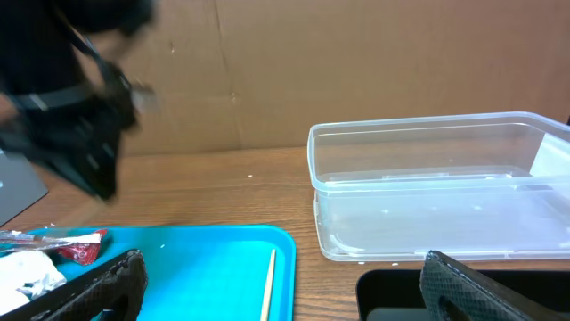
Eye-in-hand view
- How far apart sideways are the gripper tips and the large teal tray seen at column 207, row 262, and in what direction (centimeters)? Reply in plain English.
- For the fingers to line up with the large teal tray seen at column 207, row 262, the hand should shift 9.3 centimeters left.
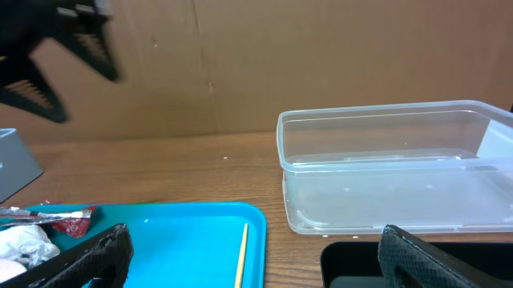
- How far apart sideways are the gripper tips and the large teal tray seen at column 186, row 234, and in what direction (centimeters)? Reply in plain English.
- For the fingers to line up with the large teal tray seen at column 186, row 234, the hand should shift 9.4 centimeters left.
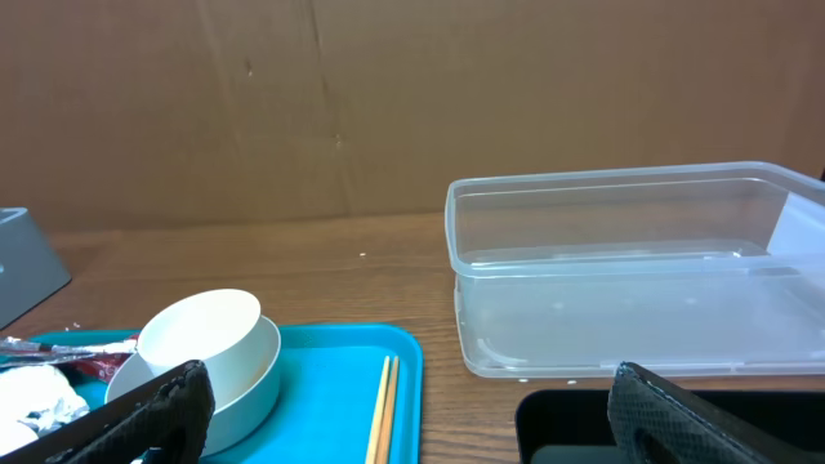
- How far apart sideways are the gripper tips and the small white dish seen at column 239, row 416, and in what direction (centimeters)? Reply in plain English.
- For the fingers to line up with the small white dish seen at column 239, row 416, the hand should shift 11.6 centimeters left.
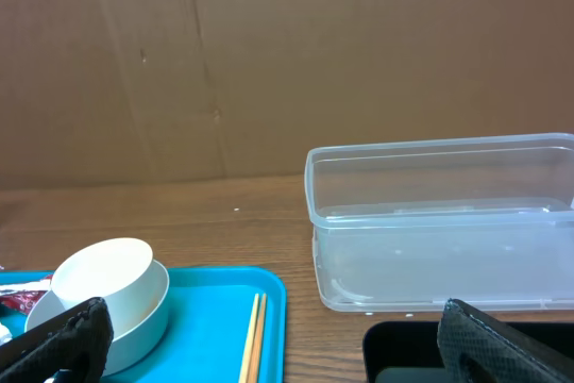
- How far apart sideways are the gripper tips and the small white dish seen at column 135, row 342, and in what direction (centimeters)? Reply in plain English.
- For the fingers to line up with the small white dish seen at column 135, row 342, the hand should shift 11.5 centimeters left.
